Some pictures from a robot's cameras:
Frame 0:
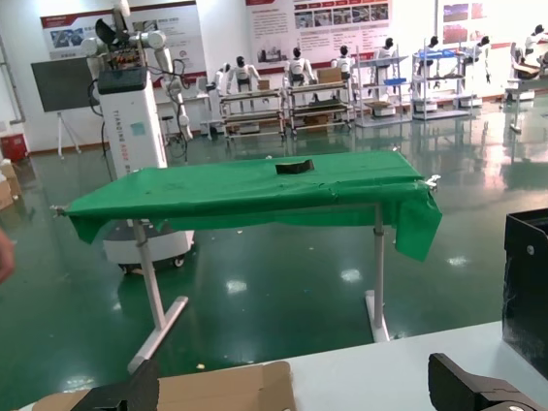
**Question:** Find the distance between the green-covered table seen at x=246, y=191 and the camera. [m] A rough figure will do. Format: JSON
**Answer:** {"estimate_m": 1.3}

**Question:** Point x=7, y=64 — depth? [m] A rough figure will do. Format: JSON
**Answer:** {"estimate_m": 5.4}

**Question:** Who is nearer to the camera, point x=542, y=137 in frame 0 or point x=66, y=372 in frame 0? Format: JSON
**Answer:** {"estimate": "point x=66, y=372 in frame 0"}

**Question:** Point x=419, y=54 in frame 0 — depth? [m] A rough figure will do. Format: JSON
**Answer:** {"estimate_m": 5.8}

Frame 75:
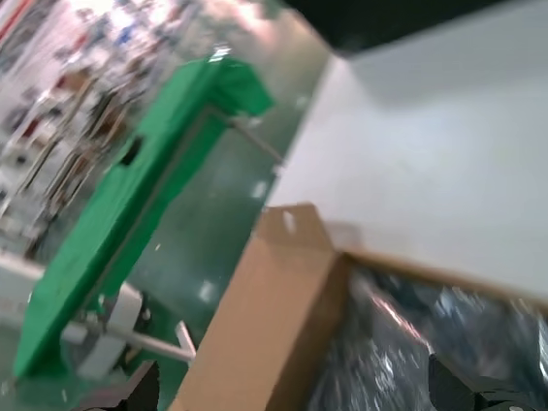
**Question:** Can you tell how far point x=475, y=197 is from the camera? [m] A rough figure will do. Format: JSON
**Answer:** {"estimate_m": 0.3}

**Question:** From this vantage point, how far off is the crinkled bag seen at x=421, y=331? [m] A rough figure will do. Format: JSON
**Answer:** {"estimate_m": 0.3}

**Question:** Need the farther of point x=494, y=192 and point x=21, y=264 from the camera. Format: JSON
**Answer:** {"estimate": "point x=21, y=264"}

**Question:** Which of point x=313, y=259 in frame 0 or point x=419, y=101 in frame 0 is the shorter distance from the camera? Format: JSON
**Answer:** {"estimate": "point x=313, y=259 in frame 0"}

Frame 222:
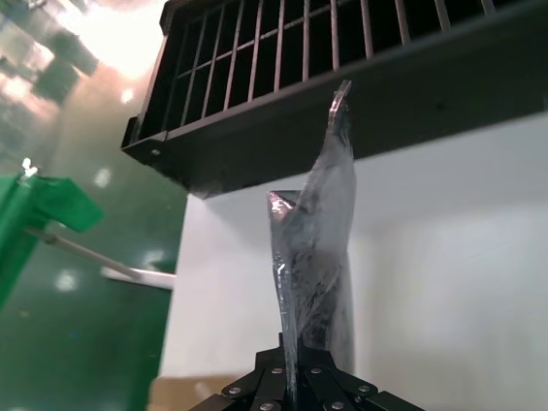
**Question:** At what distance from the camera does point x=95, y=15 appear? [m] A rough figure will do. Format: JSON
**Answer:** {"estimate_m": 3.8}

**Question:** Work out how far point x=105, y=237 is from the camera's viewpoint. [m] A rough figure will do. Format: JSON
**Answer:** {"estimate_m": 2.0}

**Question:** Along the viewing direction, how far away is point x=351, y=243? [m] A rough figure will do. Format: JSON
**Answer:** {"estimate_m": 0.5}

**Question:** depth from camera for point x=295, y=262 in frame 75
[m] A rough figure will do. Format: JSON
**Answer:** {"estimate_m": 0.4}

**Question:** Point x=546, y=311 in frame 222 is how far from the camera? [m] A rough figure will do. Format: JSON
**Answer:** {"estimate_m": 0.3}

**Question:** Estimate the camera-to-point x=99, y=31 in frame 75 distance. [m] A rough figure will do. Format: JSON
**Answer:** {"estimate_m": 5.9}

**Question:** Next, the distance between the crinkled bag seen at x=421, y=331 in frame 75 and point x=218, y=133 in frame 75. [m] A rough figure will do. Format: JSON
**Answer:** {"estimate_m": 1.6}

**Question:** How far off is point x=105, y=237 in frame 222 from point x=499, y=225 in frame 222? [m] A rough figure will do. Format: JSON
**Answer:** {"estimate_m": 2.0}

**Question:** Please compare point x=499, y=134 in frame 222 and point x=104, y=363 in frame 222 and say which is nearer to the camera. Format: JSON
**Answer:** {"estimate": "point x=499, y=134 in frame 222"}

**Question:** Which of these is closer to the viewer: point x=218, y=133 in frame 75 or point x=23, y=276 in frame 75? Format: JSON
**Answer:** {"estimate": "point x=218, y=133 in frame 75"}

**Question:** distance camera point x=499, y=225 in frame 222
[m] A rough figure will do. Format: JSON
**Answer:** {"estimate_m": 0.4}

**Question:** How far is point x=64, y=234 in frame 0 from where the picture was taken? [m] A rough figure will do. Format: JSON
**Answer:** {"estimate_m": 3.1}

